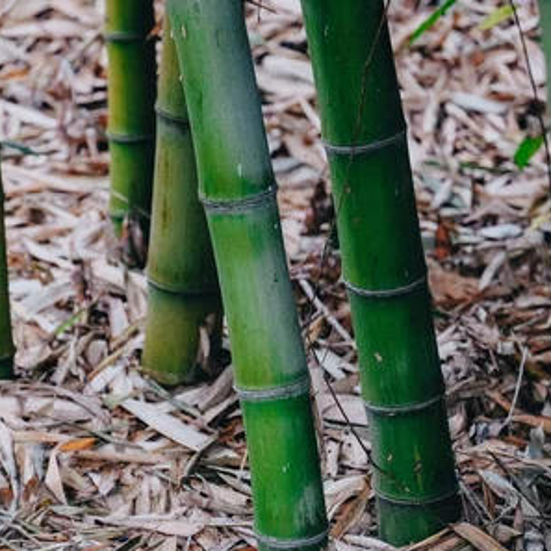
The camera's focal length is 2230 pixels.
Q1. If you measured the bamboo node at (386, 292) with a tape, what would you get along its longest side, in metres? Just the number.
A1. 0.09

